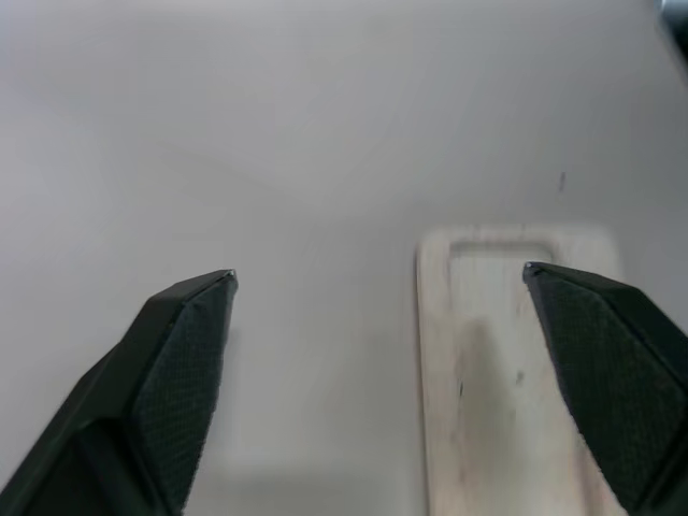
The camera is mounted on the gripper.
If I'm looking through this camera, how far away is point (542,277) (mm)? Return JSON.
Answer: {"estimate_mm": 96}
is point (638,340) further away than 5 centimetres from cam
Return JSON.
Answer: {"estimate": true}
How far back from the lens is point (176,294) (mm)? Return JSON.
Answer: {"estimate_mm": 79}
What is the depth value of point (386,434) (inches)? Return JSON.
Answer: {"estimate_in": 4.8}
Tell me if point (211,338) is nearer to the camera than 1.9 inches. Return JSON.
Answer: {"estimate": false}
